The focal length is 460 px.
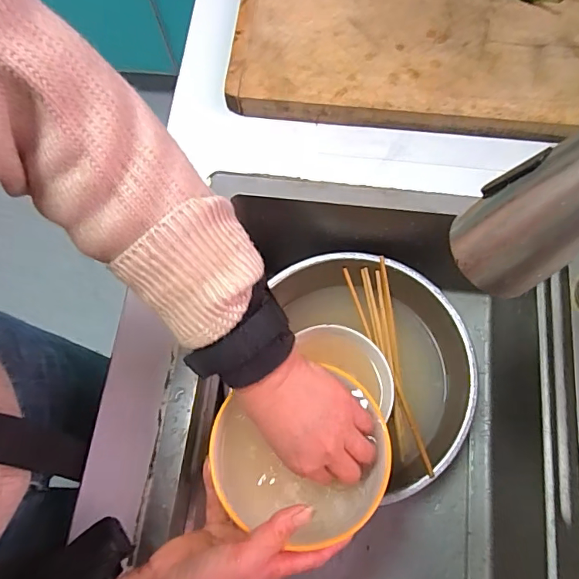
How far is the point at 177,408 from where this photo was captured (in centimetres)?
43.2

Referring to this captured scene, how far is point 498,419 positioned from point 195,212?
0.534m

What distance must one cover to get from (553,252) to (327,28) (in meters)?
0.451

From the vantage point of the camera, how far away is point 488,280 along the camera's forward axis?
0.220 metres

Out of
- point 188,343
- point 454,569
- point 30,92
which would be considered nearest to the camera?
point 30,92

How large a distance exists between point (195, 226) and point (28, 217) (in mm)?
1381

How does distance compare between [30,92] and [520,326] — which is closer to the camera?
[30,92]

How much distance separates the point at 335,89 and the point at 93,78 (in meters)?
0.334

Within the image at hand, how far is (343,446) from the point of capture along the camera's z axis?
1.095 ft

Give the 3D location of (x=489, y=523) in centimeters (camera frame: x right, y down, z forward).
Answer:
(25.6, 30.0, 54.9)

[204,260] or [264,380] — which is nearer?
[204,260]

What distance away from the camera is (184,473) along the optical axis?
428mm

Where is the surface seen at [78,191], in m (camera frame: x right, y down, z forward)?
(-0.104, -0.048, 0.240)

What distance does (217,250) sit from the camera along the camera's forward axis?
0.279m

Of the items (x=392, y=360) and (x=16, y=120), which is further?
(x=392, y=360)

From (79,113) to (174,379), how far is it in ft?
0.908

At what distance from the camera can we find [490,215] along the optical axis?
8.25 inches

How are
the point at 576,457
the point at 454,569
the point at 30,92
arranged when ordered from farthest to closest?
the point at 454,569
the point at 576,457
the point at 30,92

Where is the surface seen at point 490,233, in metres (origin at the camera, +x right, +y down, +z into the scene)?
(0.096, -0.026, 0.211)

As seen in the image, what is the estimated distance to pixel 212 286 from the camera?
277 millimetres

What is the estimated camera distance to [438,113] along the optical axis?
495 millimetres

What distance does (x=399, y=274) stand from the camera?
56.6 cm

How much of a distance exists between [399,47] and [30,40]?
0.430 m
